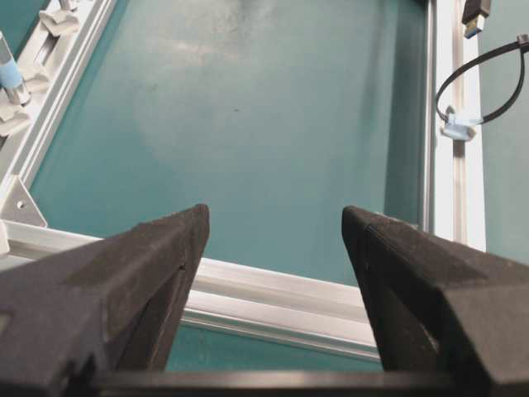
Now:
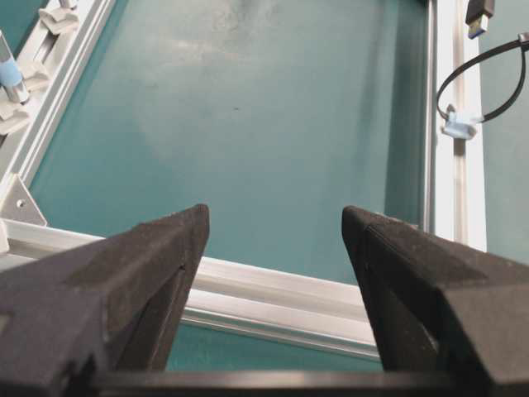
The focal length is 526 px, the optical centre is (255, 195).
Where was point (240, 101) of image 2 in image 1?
[240, 102]
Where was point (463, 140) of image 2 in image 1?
[462, 141]
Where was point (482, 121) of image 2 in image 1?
[481, 122]
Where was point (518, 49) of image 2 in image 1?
[517, 50]
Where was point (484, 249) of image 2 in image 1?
[484, 249]
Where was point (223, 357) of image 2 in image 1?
[223, 358]
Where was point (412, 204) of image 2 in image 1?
[411, 205]
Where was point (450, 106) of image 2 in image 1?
[450, 107]
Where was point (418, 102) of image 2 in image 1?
[418, 102]
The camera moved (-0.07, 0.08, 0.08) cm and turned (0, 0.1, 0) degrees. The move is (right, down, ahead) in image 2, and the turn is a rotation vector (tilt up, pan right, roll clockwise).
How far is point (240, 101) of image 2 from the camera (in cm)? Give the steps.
In image 1: (240, 102)
Lens distortion: small
With the camera's turn undone = (240, 102) rotated by (0, -0.1, 0) degrees = (239, 102)
Parallax in x = 239 - 240 = -1 px, too small to triangulate
Depth by eye ≈ 36.7 cm
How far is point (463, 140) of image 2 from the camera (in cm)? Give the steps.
In image 1: (462, 141)
Lens distortion: small
With the camera's turn undone = (462, 141) rotated by (0, -0.1, 0) degrees = (461, 141)
Parallax in x = 461 - 463 = -2 px, too small to triangulate
Depth by eye ≈ 32.8 cm
